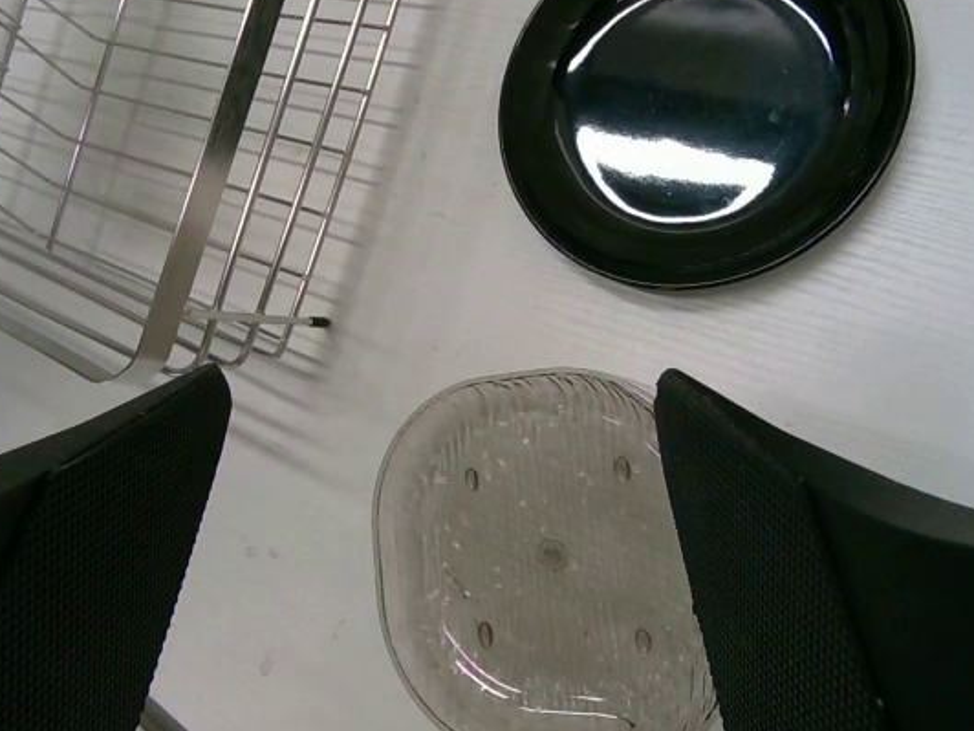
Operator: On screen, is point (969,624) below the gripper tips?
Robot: Yes.
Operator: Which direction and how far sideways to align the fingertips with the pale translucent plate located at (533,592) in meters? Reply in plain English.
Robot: Centering the tool tip on the pale translucent plate located at (533,592) calls for a sideways translation of 0.032 meters right.
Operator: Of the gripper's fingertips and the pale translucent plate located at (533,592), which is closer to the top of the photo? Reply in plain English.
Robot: The gripper's fingertips are closer to the top edge than the pale translucent plate located at (533,592).
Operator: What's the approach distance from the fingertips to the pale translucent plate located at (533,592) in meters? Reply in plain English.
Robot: Along the tool axis, the pale translucent plate located at (533,592) sits beyond the tool tip by 0.011 meters.
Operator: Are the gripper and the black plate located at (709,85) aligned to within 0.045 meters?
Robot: no
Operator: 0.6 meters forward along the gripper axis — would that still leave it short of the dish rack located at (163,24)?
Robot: no
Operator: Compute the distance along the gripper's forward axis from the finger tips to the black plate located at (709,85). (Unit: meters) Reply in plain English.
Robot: The forward offset of the black plate located at (709,85) from the gripper's fingertips along the tool axis is 0.155 meters.
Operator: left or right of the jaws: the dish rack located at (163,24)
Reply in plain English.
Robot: With the gripper as reference, the dish rack located at (163,24) sits to the left.
